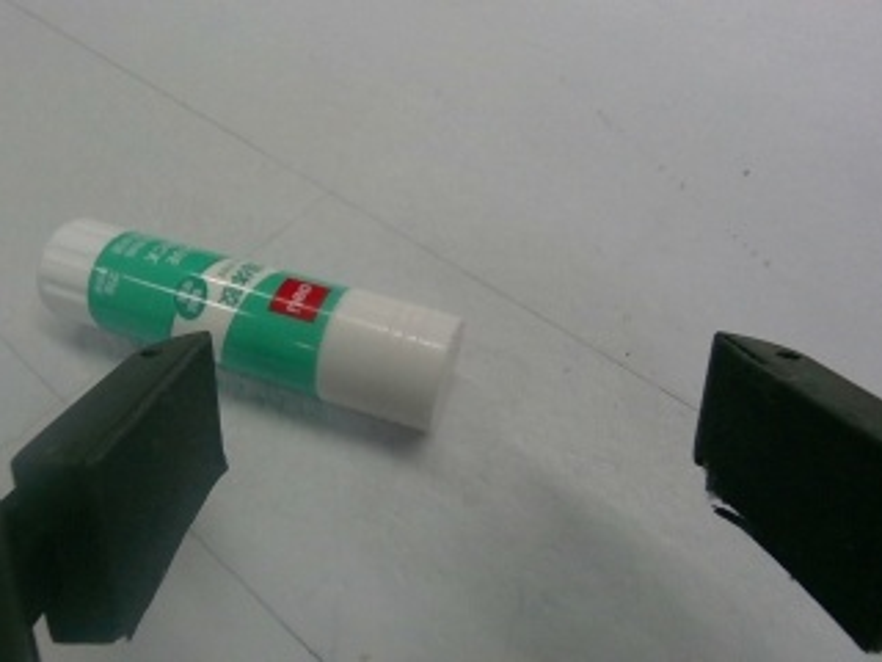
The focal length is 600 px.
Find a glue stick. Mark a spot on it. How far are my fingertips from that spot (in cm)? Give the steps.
Where the fingertips would meet: at (451, 365), depth ≈ 11.2 cm
Glue stick: at (351, 346), depth ≈ 12.4 cm
Forward = object depth − fingertip depth = 12.4 − 11.2 = 1.2 cm
Right of the fingertips ≈ -2.0 cm
Down from the fingertips ≈ -0.3 cm
Straight-line distance = √(forward² + right² + down²) = √(1.2² + (-2.0)² + (-0.3)²) = 2.4 cm
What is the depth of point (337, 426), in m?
0.139
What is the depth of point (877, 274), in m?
0.168
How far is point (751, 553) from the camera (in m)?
0.125
